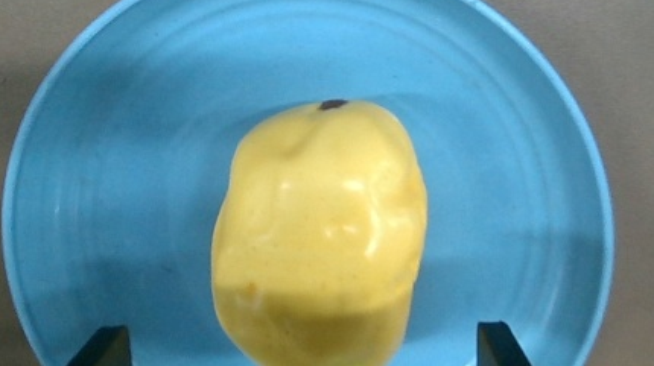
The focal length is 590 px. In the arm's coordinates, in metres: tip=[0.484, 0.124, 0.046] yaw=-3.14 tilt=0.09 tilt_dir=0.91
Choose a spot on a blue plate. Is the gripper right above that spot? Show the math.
Blue plate: at (247, 34)
Spot straight below the gripper: (306, 338)
Error right in the picture ≈ -0.021 m
Error up in the picture ≈ 0.083 m
Picture right, in the arm's axes = (cos(yaw), sin(yaw)) = (cos(-3.14), sin(-3.14)) = (-1.000, -0.002)
Picture up, in the arm's axes = (-sin(yaw), cos(yaw)) = (0.002, -1.000)
Move = error right × picture right + error up × picture up = -0.021 × (-1.000, -0.002) + 0.083 × (0.002, -1.000) = (0.021, -0.083) m
New position = tip + move = (0.484, 0.124) + (0.021, -0.083) = (0.505, 0.041) m
Distance to move = √(0.021² + (-0.083)²) = 0.086 m
Lined up (within 0.02 m)? 0.086 ≥ 0.02, so no
